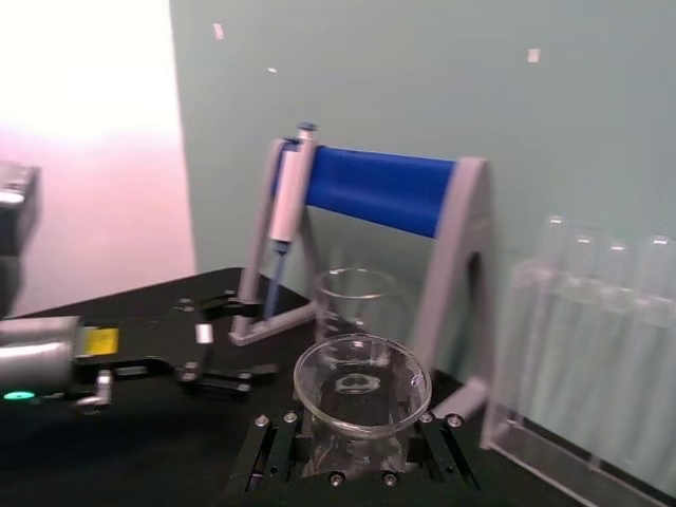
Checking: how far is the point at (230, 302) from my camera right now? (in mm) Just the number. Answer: 384
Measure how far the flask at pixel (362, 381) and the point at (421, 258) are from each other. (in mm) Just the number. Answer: 369
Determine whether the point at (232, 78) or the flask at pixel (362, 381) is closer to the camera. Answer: flask at pixel (362, 381)
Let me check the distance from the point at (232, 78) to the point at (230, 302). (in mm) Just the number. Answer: 543
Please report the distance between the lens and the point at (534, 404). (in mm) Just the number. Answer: 431
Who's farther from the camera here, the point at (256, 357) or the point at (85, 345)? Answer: point at (256, 357)
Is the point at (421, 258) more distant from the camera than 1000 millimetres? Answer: No
